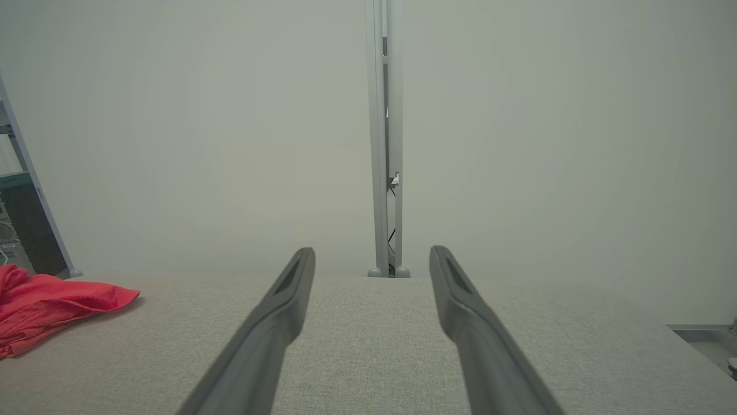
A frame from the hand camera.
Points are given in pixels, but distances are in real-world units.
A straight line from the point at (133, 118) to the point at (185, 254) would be 0.380m long.
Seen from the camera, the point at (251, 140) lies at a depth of 0.699m.
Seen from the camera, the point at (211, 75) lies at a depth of 0.665m.
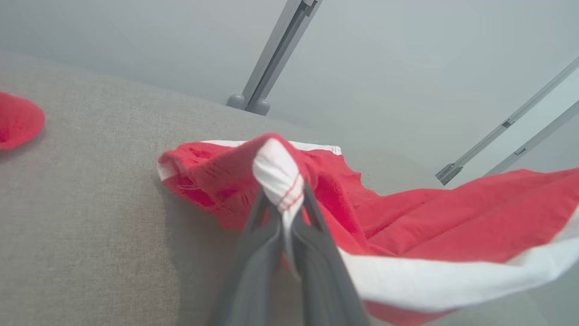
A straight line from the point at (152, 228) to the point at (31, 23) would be 0.499m long.
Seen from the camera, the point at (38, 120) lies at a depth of 0.217m.
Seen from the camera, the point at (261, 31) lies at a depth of 0.603m.
